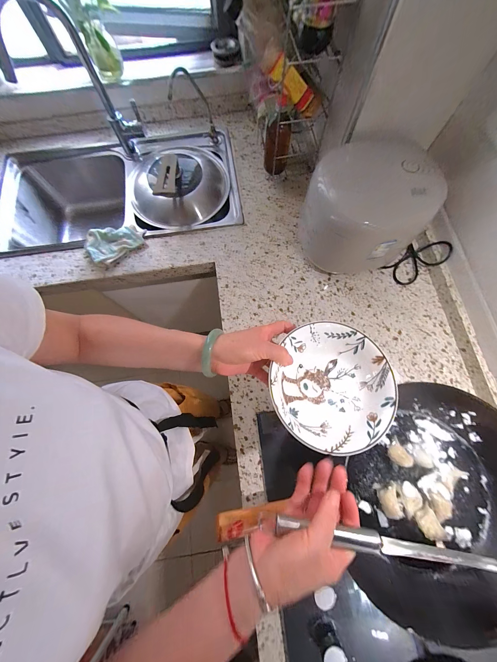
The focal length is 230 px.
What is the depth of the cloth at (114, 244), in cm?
66.7
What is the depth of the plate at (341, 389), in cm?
33.6
